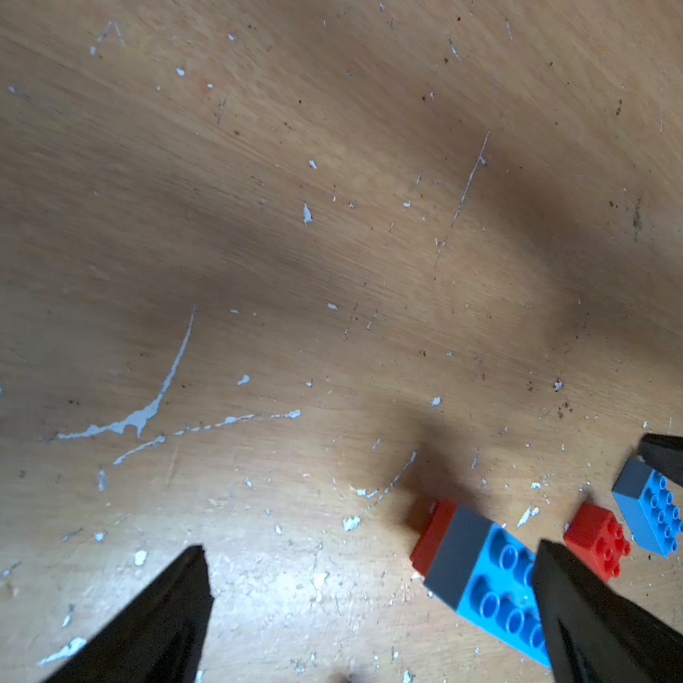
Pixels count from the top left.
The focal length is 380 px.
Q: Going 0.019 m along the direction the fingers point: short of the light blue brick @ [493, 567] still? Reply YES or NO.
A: YES
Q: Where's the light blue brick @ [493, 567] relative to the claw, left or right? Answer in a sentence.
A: With the gripper as reference, the light blue brick @ [493, 567] sits to the right.
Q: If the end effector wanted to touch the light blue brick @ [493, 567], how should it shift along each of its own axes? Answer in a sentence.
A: The TCP reaches the light blue brick @ [493, 567] after a tool-frame translation of 0.053 m to the right, 0.059 m down and 0.040 m forward.
